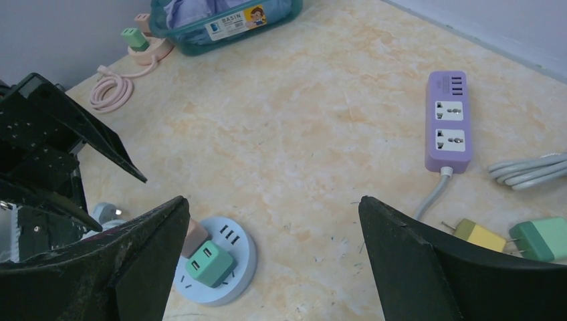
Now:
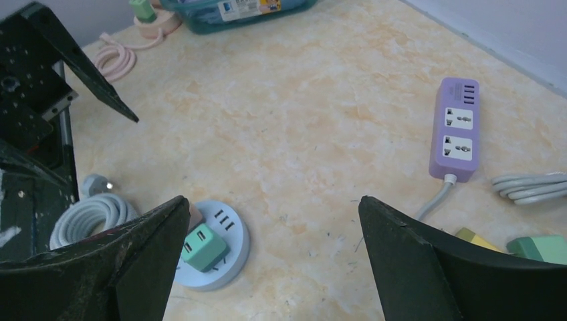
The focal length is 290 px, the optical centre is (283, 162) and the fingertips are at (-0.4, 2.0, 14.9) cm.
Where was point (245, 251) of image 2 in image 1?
[253, 263]
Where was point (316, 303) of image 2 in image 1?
[326, 308]
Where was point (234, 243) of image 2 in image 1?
[241, 256]
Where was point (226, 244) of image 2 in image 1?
[233, 258]
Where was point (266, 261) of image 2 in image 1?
[274, 270]
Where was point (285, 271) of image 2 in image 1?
[293, 278]
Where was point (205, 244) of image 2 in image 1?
[212, 260]
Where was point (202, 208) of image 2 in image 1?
[208, 226]
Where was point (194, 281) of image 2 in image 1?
[206, 297]
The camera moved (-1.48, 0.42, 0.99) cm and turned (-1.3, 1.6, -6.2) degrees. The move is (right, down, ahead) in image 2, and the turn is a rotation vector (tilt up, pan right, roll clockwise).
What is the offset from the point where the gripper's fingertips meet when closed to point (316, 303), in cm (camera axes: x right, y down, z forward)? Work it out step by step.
In image 1: (326, 308)
Lens distortion: small
Corrected for the turn = (326, 308) rotated by (1.3, -1.6, 6.2) degrees = (302, 303)
Disparity in x = 302 - 316 = -14 px
Pixels from centre = 302 - 283 = 19 px
Depth = (focal length · move right - pixels from centre · move ahead) / disparity = (290 · (-1.48) - 19 · 0.99) / (-14) = (-429.2 - 18.81) / (-14) = -448.01 / (-14) = 32.0 cm
Right of the camera = (x - centre x) · depth / focal length = (316 - 283) · 32.0 / 290 = 3.6 cm
Down from the camera = (y - centre y) · depth / focal length = (303 - 162) · 32.0 / 290 = 15.6 cm
From the fingertips = (right, down, depth) - fingertips = (3.6, 15.6, 32.0) - (-0.4, 2.0, 14.9) = (4.0, 13.6, 17.1) cm
Between the fingers? no
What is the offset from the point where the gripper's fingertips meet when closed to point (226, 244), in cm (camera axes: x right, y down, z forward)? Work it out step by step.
In image 1: (233, 258)
Lens distortion: small, but there's too little parallax to triangulate reliably
Depth by eye ≈ 32.8 cm
Right of the camera = (x - centre x) · depth / focal length = (226 - 283) · 32.8 / 290 = -6.4 cm
Down from the camera = (y - centre y) · depth / focal length = (244 - 162) · 32.8 / 290 = 9.3 cm
From the fingertips = (right, down, depth) - fingertips = (-6.4, 9.3, 32.8) - (-0.4, 2.0, 14.9) = (-6.0, 7.3, 17.9) cm
Between the fingers? no
